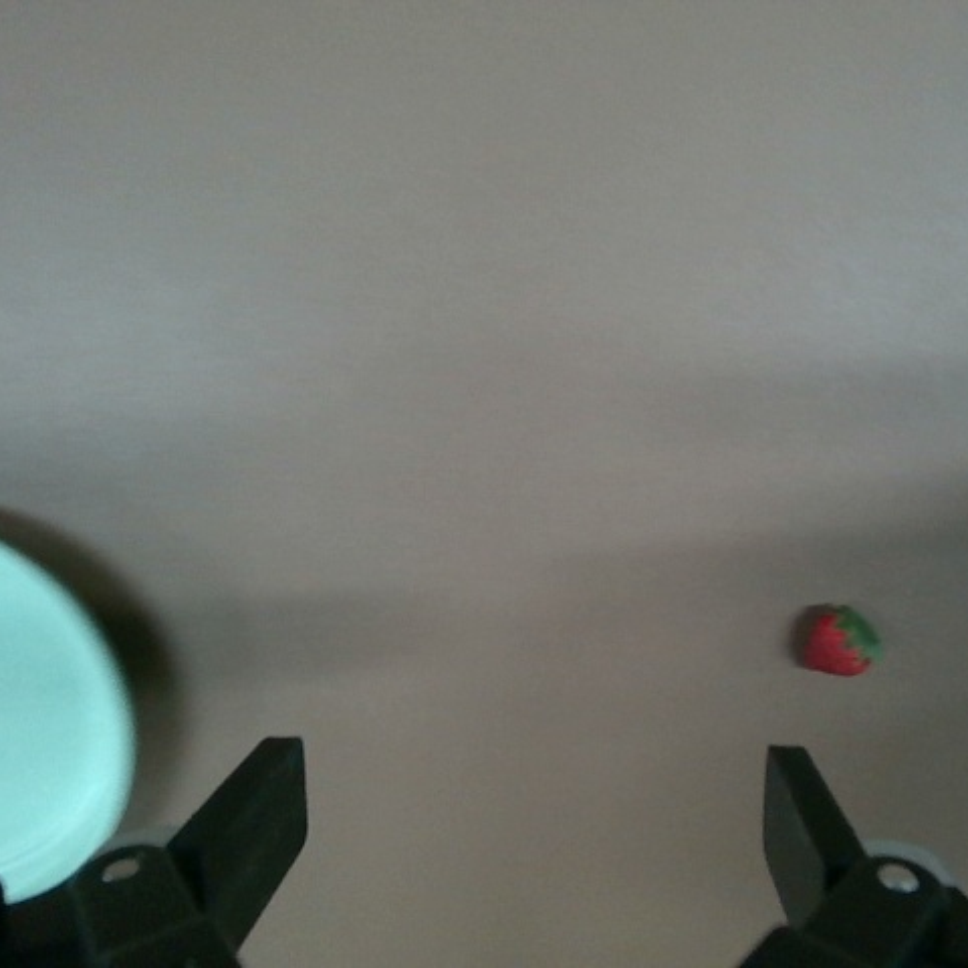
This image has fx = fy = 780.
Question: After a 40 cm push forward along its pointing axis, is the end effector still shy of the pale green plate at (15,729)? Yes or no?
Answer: no

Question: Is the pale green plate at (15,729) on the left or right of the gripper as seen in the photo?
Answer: left

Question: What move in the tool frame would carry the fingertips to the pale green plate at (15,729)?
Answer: left 24.8 cm / down 6.1 cm / forward 18.1 cm

